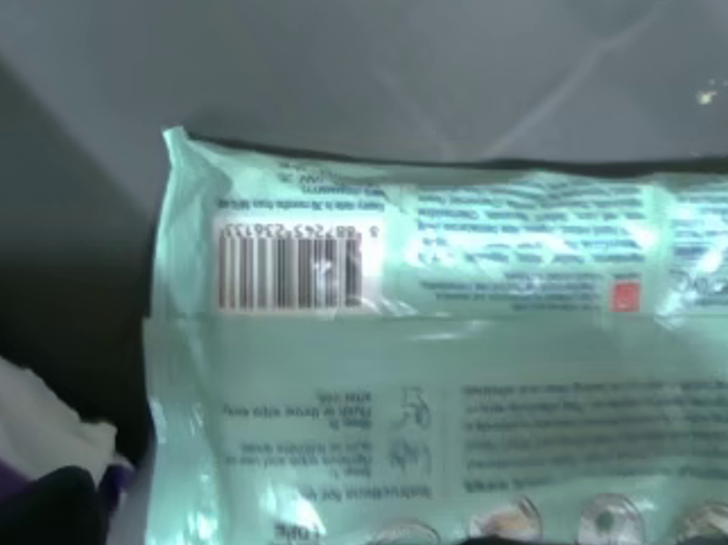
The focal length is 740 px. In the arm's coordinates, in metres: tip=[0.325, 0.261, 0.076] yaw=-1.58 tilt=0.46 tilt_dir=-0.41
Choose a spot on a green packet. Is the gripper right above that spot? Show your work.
Green packet: pixel (566, 426)
Spot straight below the gripper: (421, 414)
Error right in the image ≈ 0.029 m
Error up in the image ≈ -0.004 m
Image right, in the arm's axes = (cos(yaw), sin(yaw)) = (cos(-1.58), sin(-1.58)) = (-0.009, -1.000)
Image up, in the arm's axes = (-sin(yaw), cos(yaw)) = (1.000, -0.009)
Move = error right * image right + error up * image up = 0.029 * (-0.009, -1.000) + (-0.004) * (1.000, -0.009) = (-0.004, -0.029) m
Target = tip + move = (0.325, 0.261) + (-0.004, -0.029) = (0.321, 0.232) m
Length of the move = sqrt((-0.004)^2 + (-0.029)^2) = 0.029 m
Lined up (within 0.02 m)? 0.029 >= 0.02, so no
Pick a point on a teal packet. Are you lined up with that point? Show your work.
Teal packet: pixel (534, 383)
Spot straight below the gripper: (421, 414)
Error right in the image ≈ 0.023 m
Error up in the image ≈ 0.005 m
Image right, in the arm's axes = (cos(yaw), sin(yaw)) = (cos(-1.58), sin(-1.58)) = (-0.009, -1.000)
Image up, in the arm's axes = (-sin(yaw), cos(yaw)) = (1.000, -0.009)
Move = error right * image right + error up * image up = 0.023 * (-0.009, -1.000) + 0.005 * (1.000, -0.009) = (0.005, -0.023) m
Target = tip + move = (0.325, 0.261) + (0.005, -0.023) = (0.330, 0.238) m
Length of the move = sqrt(0.005^2 + (-0.023)^2) = 0.024 m
Lined up (within 0.02 m)? 0.024 >= 0.02, so no
